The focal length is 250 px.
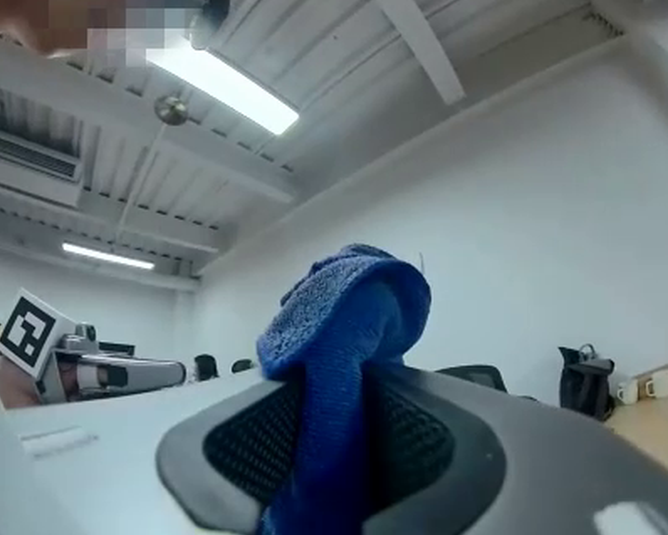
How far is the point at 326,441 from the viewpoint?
0.296 ft

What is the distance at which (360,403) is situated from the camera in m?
0.10

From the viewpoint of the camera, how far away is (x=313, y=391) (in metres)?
0.09

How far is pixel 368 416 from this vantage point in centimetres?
9.6

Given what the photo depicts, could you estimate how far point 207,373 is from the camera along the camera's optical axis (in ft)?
5.39

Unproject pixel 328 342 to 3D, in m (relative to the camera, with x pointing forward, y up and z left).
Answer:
(0.096, -0.029, 0.002)

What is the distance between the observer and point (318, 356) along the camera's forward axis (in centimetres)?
9.5

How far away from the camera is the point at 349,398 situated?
0.10m

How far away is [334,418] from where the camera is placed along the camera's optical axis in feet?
0.30

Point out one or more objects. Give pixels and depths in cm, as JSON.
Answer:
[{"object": "cloth", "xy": [338, 405], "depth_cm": 9.3}]

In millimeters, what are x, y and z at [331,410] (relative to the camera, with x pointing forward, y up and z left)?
(93, -55, 1)
